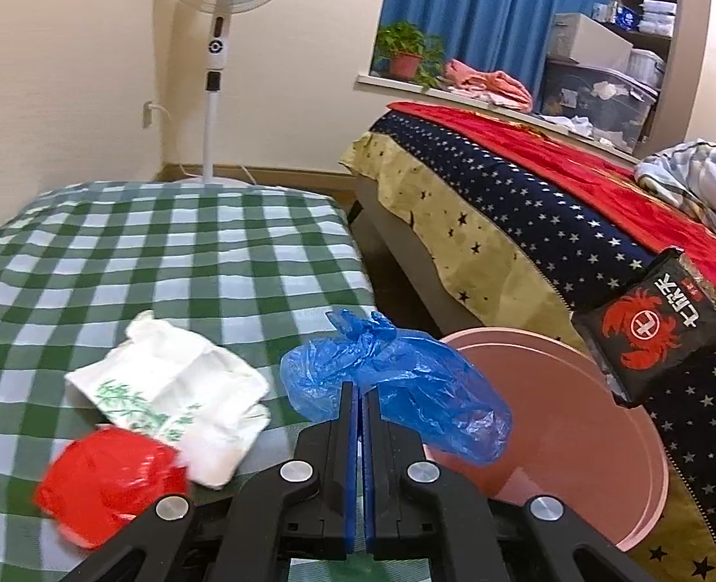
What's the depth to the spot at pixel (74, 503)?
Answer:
13.2 cm.
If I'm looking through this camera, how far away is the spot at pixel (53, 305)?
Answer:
27.5 cm.
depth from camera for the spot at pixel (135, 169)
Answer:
103.3 cm.
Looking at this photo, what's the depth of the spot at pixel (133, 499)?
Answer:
14.9 cm.
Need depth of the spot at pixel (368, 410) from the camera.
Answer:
10.5 cm.
